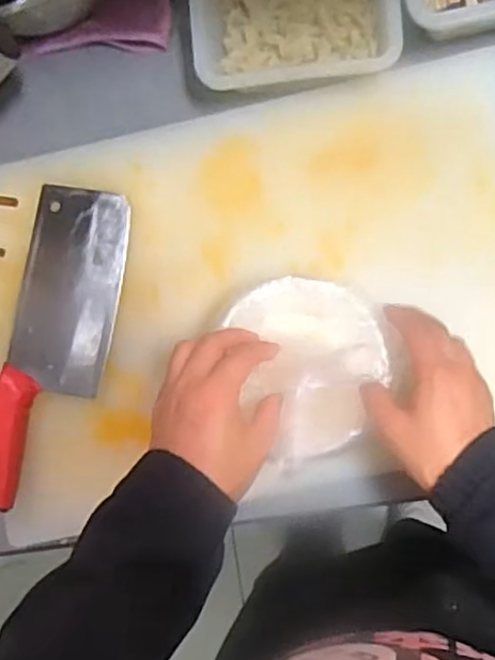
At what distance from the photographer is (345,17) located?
1.981 feet

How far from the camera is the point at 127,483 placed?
46.4 centimetres

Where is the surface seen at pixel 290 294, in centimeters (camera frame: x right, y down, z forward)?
(3.6, -2.8, 55.1)

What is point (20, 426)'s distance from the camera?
62.9 centimetres

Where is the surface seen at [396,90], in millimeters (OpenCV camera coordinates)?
(130, -208, 591)

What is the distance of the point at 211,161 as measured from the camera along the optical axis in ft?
2.09

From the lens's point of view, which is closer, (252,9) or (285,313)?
(285,313)

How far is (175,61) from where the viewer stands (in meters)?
0.65

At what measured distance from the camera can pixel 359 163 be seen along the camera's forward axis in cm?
61.1

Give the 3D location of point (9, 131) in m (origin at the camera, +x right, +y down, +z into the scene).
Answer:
(-0.224, -0.187, 0.685)

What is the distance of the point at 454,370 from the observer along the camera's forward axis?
47.5cm

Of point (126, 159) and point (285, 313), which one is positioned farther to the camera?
point (126, 159)

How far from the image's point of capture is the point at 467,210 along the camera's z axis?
0.59 m

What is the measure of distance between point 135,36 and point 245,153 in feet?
0.48

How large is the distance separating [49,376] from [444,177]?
1.294ft

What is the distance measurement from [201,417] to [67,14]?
15.67 inches

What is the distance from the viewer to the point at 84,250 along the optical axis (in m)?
0.64

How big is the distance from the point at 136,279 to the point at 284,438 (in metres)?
0.23

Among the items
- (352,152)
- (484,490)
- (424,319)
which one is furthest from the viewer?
(352,152)

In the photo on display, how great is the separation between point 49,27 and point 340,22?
25.4 cm

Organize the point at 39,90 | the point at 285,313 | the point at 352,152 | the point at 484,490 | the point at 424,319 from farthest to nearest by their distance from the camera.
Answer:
the point at 39,90
the point at 352,152
the point at 285,313
the point at 424,319
the point at 484,490

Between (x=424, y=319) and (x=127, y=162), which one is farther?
(x=127, y=162)

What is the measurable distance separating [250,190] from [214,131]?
0.06 metres
